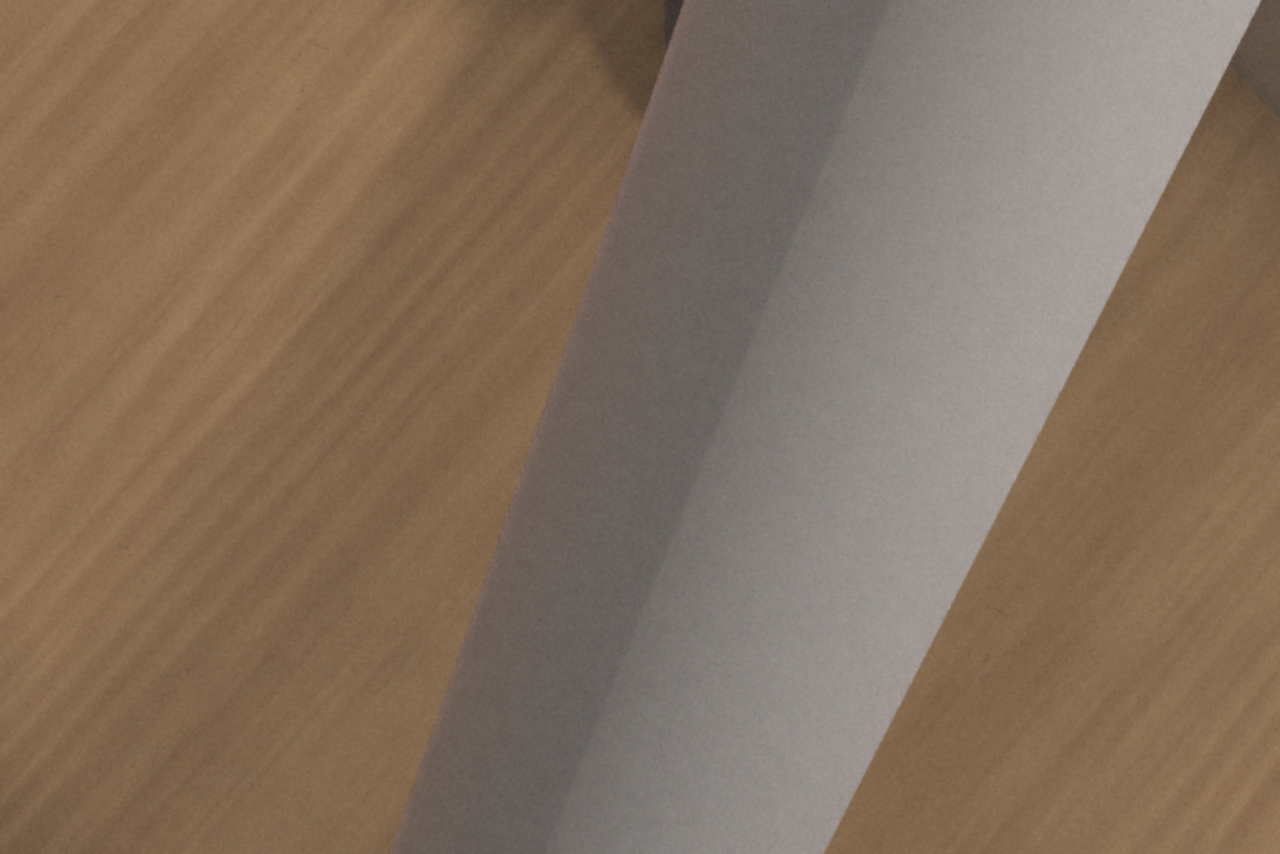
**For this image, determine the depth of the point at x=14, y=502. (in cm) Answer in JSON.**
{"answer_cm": 59.8}

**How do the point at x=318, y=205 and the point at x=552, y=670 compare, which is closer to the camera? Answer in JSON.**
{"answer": "point at x=552, y=670"}

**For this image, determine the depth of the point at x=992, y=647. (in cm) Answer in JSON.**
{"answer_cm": 59.3}

